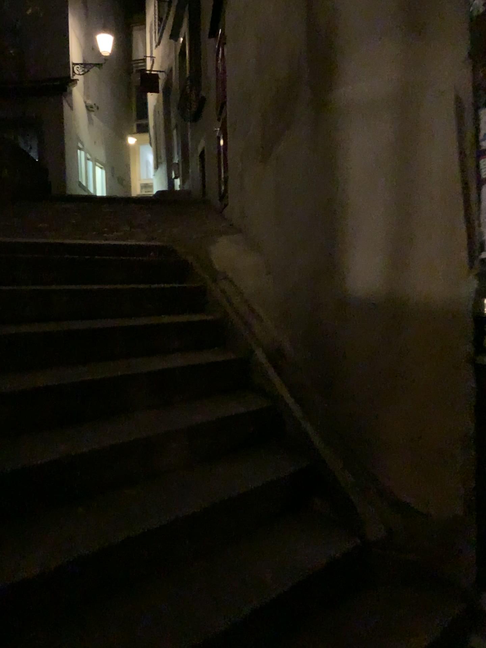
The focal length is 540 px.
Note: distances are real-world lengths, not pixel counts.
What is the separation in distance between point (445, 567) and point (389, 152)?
1596mm

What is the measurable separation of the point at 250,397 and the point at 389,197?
45.6 inches

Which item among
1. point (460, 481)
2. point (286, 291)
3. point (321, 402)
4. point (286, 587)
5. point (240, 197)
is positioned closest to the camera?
point (286, 587)

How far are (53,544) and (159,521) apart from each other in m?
0.33

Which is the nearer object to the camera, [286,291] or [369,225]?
[369,225]

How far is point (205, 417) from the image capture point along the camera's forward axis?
2.33 m

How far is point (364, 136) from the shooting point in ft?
7.17

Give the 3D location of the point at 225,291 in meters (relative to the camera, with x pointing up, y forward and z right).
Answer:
(0.16, 3.37, -0.10)

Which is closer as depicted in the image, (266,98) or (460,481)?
(460,481)

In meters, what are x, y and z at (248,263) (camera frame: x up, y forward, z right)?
(0.37, 3.72, 0.04)

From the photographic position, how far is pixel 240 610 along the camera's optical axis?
61.6 inches

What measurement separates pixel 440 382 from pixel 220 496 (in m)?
0.92

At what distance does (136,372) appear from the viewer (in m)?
2.53

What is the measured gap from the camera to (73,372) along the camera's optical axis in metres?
2.33

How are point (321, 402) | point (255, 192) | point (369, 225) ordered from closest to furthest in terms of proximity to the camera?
point (369, 225), point (321, 402), point (255, 192)

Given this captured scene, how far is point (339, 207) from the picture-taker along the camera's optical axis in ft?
7.39

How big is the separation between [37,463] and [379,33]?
6.79ft

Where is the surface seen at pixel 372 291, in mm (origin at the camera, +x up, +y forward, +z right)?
(104, 2164, 523)

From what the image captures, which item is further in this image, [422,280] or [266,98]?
[266,98]

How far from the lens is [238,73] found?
14.4 feet

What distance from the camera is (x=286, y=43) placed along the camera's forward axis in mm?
2842

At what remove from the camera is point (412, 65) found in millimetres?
2109

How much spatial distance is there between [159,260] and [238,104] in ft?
5.40
